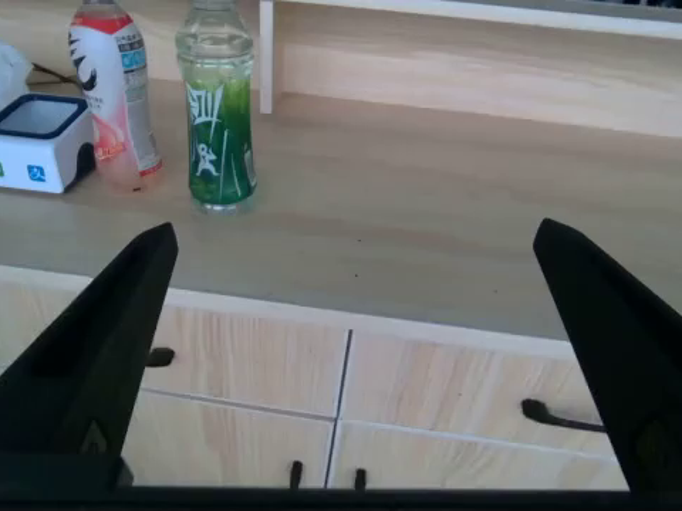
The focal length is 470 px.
> The drawer fronts @ (442, 412) and the point at (320, 460): which is further from the camera?
The point at (320, 460)
> What's the distance to the point at (543, 358) from the camera position?
41.1 cm
> Depth of the point at (120, 383) from the viewer?
8.6 cm
> Depth of the point at (100, 91) from the viewer?
42.8 cm
> What distance is the point at (401, 44) from the camera at?
71.0 cm
> which is deeper the point at (625, 243) or the point at (29, 48)
The point at (29, 48)
> Measure how far the point at (320, 460) and the drawer fronts @ (442, 412) are from each other.
16.7 cm
